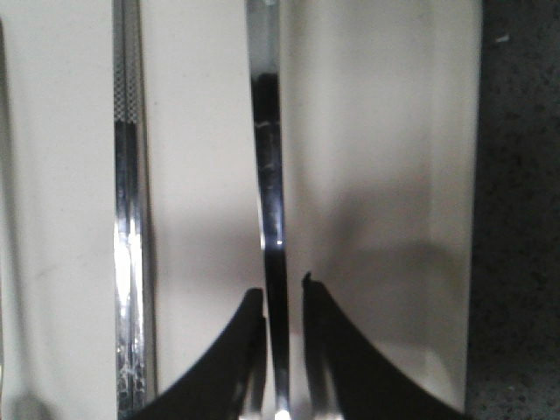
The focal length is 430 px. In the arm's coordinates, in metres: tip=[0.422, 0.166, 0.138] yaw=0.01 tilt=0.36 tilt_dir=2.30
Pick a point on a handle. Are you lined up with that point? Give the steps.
Handle: at (267, 175)
Spot straight below the gripper: (288, 318)
Offset right in the image ~ 0.000 m
Offset up in the image ~ 0.039 m
Image right, in the arm's axes = (cos(yaw), sin(yaw)) = (cos(0.01), sin(0.01)) = (1.000, 0.010)
Image up, in the arm's axes = (-sin(yaw), cos(yaw)) = (-0.010, 1.000)
Move = offset right * image right + offset up * image up = 0.000 * (1.000, 0.010) + 0.039 * (-0.010, 1.000) = (0.000, 0.039) m
New position = tip + move = (0.422, 0.166) + (0.000, 0.039) = (0.422, 0.205) m
Length of the move = sqrt(0.000**2 + 0.039**2) = 0.039 m
Lined up (within 0.02 m)? 0.039 >= 0.02, so no
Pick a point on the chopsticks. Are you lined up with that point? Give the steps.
Chopsticks: at (127, 219)
Spot straight below the gripper: (288, 318)
Offset right in the image ~ -0.057 m
Offset up in the image ~ 0.025 m
Image right, in the arm's axes = (cos(yaw), sin(yaw)) = (cos(0.01), sin(0.01)) = (1.000, 0.010)
Image up, in the arm's axes = (-sin(yaw), cos(yaw)) = (-0.010, 1.000)
Move = offset right * image right + offset up * image up = -0.057 * (1.000, 0.010) + 0.025 * (-0.010, 1.000) = (-0.057, 0.024) m
New position = tip + move = (0.422, 0.166) + (-0.057, 0.024) = (0.365, 0.190) m
Length of the move = sqrt((-0.057)**2 + 0.024**2) = 0.062 m
Lined up (within 0.02 m)? 0.062 >= 0.02, so no
